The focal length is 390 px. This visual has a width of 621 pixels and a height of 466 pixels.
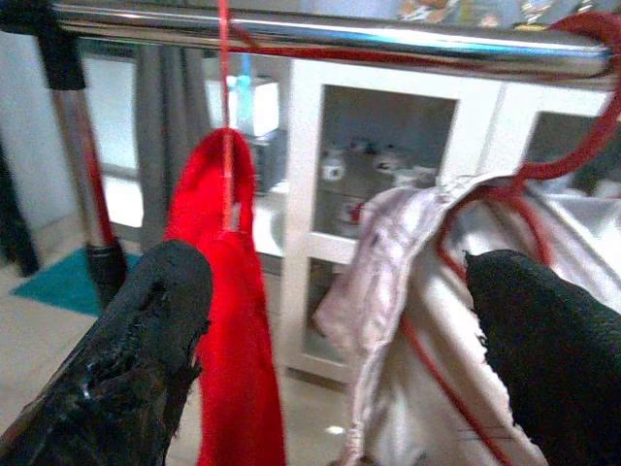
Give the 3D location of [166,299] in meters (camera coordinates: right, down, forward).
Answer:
(-0.028, 0.013, 0.075)

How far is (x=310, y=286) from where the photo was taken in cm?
93.3

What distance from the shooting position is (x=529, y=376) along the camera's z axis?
78 millimetres

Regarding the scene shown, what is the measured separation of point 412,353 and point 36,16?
0.946 ft

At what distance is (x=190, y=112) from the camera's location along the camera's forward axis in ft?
3.458

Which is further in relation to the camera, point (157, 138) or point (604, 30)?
point (157, 138)

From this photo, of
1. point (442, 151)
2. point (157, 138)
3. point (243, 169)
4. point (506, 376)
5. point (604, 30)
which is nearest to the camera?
point (506, 376)

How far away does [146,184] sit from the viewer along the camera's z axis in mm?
1172

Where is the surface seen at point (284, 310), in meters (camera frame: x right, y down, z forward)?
(-0.069, 0.186, 0.948)

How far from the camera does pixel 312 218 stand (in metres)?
0.829

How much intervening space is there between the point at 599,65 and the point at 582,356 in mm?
146

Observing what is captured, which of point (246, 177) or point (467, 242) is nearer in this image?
point (467, 242)

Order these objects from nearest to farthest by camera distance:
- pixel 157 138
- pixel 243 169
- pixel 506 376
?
pixel 506 376
pixel 243 169
pixel 157 138

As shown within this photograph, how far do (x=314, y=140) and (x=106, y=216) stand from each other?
0.492 m

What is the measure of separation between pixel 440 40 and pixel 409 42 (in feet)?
0.041

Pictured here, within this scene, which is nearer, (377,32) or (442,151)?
(377,32)

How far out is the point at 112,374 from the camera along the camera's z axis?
0.059 meters

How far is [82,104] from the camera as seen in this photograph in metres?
0.261

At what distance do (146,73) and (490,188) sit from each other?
1.045 metres

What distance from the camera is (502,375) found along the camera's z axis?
0.288 ft

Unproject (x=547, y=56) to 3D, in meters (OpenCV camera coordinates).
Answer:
(0.096, -0.072, 0.160)

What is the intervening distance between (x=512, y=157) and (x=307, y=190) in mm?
375

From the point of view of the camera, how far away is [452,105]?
0.658m
